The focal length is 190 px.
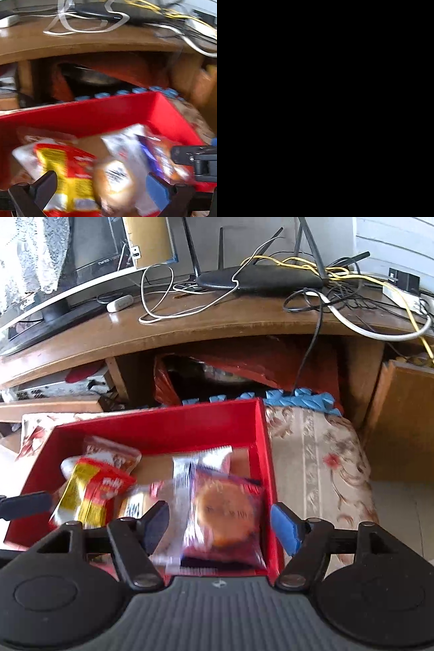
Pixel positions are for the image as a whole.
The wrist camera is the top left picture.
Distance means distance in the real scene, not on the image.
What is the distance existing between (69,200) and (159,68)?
1.556 ft

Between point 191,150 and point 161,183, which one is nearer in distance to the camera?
point 161,183

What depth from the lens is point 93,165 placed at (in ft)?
0.703

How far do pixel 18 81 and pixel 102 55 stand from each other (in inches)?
7.71

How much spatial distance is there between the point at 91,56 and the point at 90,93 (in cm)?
8.8

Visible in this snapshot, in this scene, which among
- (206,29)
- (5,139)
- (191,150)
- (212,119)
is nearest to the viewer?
(191,150)

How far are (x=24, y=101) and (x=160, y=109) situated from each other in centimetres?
24.3

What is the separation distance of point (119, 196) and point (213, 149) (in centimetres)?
11.1

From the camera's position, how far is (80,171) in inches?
7.55

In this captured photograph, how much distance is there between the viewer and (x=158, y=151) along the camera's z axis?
21.9cm

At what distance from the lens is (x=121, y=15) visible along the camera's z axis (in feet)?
1.303

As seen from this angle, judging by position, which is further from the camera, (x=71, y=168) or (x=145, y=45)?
(x=145, y=45)

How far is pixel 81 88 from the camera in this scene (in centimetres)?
44.2

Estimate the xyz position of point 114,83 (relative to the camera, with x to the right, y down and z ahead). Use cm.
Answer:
(1.6, -6.1, 46.4)

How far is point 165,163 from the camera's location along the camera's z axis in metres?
0.207

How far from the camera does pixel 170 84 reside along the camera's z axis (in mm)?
564

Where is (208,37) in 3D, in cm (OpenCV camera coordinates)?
(31.2, -23.2, 50.1)

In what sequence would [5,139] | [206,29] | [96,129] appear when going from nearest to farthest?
[5,139] → [96,129] → [206,29]

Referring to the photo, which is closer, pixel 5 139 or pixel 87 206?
pixel 87 206

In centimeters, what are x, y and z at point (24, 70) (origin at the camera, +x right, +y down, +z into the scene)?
(-15.3, -7.4, 31.9)

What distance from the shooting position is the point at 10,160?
24.8cm

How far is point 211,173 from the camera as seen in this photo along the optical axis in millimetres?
122

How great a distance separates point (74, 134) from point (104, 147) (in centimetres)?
5.1
